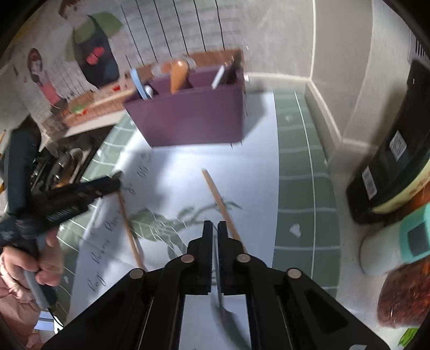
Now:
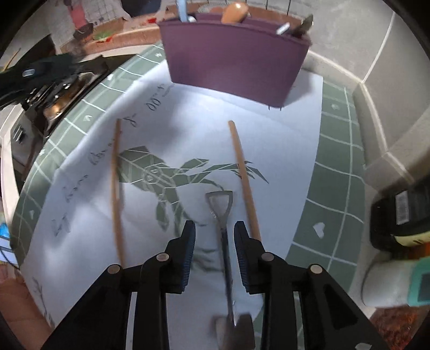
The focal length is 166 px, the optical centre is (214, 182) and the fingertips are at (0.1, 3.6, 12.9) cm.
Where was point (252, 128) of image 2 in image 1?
[221, 169]
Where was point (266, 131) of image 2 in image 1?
[233, 167]
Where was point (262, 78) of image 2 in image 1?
[217, 125]
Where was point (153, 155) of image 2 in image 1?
[154, 213]
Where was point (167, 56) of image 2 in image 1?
[140, 129]
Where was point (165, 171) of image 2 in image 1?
[166, 223]
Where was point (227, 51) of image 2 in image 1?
[182, 114]
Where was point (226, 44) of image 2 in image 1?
[180, 110]
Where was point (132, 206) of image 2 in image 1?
[150, 253]
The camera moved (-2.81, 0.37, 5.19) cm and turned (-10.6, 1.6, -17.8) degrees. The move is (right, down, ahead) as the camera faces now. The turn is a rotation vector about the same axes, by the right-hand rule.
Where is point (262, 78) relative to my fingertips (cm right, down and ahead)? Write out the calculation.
In image 1: (217, 125)
Lens distortion: too large to triangulate
Depth by eye: about 16.4 cm
Right of the camera: about 5.8 cm
Down from the camera: about -12.5 cm
From the fingertips = (right, down, depth) - fingertips = (5.8, -12.5, 16.4) - (0.1, 3.6, 12.9) = (5.7, -16.1, 3.5) cm
Between the fingers? no
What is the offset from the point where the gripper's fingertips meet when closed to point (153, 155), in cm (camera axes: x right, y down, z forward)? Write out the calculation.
In image 1: (154, 213)
Lens distortion: small
Without the rotation = (154, 213) rotated by (10.6, -1.6, 17.8) degrees = (147, 162)
Parallax in y = 162 - 155 = 7 px, too small to triangulate
Depth by eye: about 16.9 cm
Right of the camera: about -6.5 cm
Down from the camera: about -3.0 cm
From the fingertips = (right, down, depth) - fingertips = (-6.5, -3.0, 16.9) - (0.1, 3.6, 12.9) = (-6.6, -6.6, 4.0) cm
Between the fingers? no
